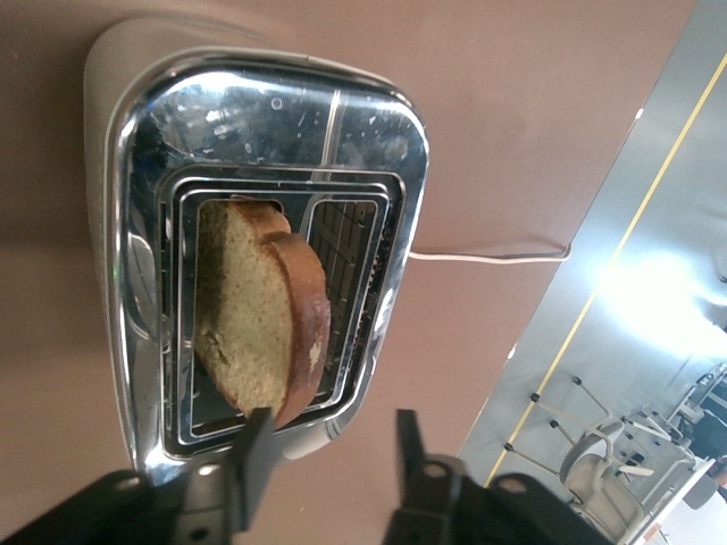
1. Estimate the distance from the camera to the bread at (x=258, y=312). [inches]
approximately 7.5 inches
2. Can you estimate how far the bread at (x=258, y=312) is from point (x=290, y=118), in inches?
approximately 3.3 inches
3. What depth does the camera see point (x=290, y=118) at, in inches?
approximately 7.1 inches
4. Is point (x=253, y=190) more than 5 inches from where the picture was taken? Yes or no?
yes
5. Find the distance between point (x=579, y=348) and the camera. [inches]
approximately 111.7 inches
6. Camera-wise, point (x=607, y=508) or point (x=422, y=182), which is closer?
point (x=422, y=182)
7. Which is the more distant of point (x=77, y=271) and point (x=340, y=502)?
point (x=340, y=502)
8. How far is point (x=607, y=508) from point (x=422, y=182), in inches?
approximately 108.9 inches
